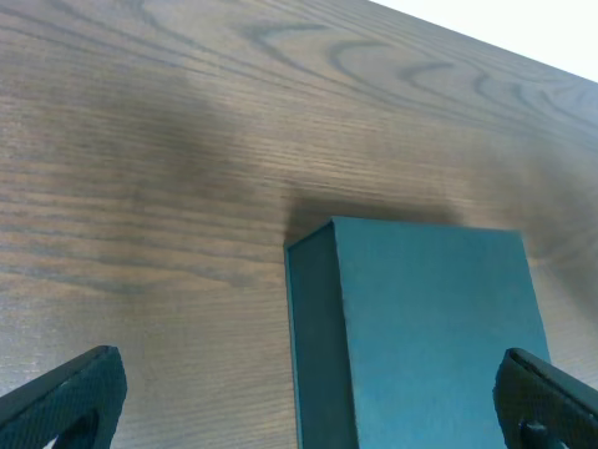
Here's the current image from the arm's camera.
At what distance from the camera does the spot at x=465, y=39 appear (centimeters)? 58.3
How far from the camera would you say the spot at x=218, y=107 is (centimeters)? 35.6
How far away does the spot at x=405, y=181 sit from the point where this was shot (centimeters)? 43.5
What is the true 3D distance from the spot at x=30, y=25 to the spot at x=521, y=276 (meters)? 0.442
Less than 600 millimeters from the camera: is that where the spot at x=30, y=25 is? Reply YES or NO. YES
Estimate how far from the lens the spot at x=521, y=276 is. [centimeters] 34.7
